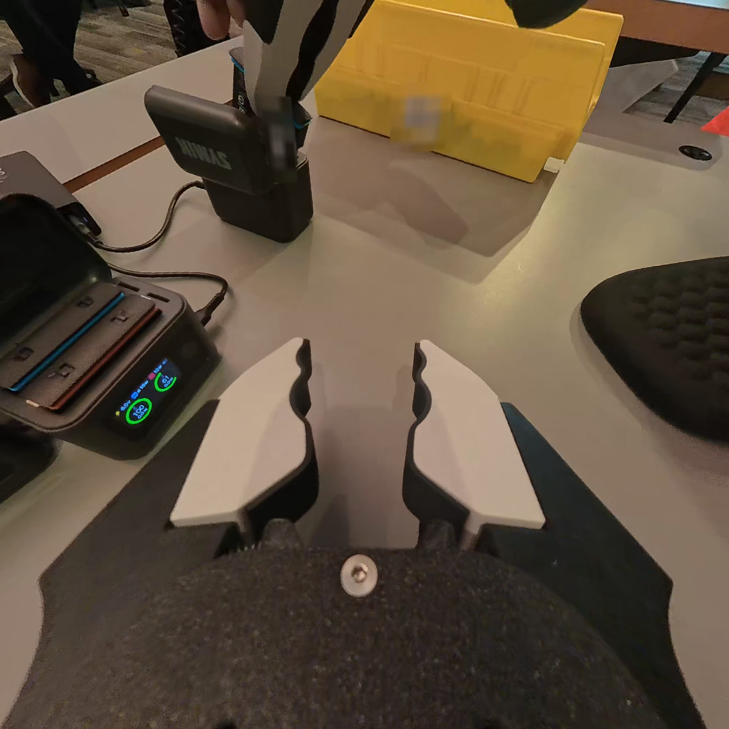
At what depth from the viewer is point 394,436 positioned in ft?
0.553

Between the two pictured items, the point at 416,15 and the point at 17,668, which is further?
the point at 416,15

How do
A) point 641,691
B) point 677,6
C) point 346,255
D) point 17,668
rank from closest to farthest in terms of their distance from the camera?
point 641,691 < point 17,668 < point 346,255 < point 677,6

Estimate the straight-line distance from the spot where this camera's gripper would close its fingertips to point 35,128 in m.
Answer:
0.460

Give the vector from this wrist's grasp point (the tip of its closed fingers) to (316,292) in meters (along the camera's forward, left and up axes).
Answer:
(0.078, 0.034, 0.043)

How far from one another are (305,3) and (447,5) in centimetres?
28.8

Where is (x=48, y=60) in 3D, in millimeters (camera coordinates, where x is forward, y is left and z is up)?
(1491, 1543, 1481)

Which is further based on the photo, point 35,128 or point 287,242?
point 35,128

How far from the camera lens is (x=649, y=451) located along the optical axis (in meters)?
0.170

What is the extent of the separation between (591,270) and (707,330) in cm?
8.4

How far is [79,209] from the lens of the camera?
0.226 m

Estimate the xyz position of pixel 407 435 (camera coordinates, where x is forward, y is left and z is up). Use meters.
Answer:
(0.168, -0.024, -0.039)

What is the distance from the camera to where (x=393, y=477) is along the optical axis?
15.7cm

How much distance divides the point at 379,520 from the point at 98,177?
1.248 ft

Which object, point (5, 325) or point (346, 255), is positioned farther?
point (346, 255)

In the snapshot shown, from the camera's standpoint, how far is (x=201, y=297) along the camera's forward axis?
0.703ft

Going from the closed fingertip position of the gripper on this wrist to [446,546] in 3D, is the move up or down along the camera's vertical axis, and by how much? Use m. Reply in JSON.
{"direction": "down", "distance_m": 0.043}

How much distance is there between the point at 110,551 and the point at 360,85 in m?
0.423

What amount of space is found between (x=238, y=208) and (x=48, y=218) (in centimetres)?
12.8

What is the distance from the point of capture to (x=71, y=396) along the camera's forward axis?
0.386 ft

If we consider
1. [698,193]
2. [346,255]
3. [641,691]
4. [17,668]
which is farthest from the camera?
[698,193]

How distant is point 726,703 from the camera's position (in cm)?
11.9

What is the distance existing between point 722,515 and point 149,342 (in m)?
0.290

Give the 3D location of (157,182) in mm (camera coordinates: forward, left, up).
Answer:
(285, 193, 170)

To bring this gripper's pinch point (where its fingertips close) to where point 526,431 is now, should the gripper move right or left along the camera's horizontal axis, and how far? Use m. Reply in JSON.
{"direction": "right", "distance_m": 0.044}

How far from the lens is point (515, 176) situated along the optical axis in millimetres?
312

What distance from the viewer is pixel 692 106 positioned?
7.293ft
